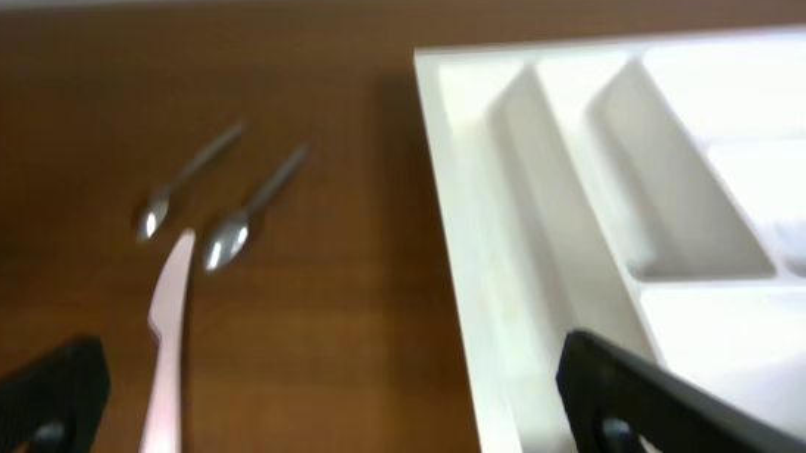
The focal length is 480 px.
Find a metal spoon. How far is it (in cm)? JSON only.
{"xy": [153, 212], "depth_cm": 37.1}
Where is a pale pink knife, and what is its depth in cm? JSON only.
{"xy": [166, 311], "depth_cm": 31.6}
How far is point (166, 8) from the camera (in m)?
0.579
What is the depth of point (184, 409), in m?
0.276
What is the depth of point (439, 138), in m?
0.335
